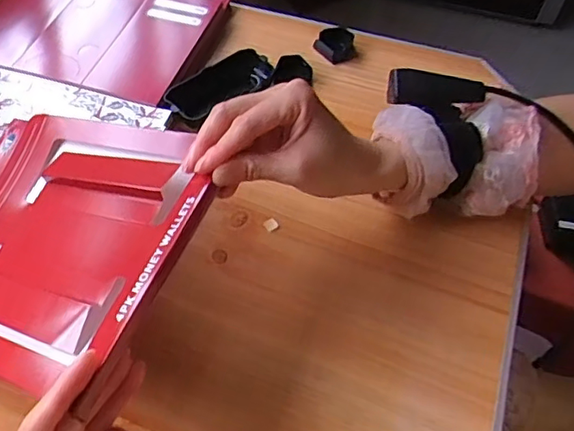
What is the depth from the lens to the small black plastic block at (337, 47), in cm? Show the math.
Opposite edges: (312, 45), (354, 45)
Real size parallel to the image plane: about 4.5 cm
Apparent size = 354 - 312 = 42 px
Focal length: about 540 px
Distance = focal length * real size / apparent size = 540 * 4.5 / 42 = 57.9 cm
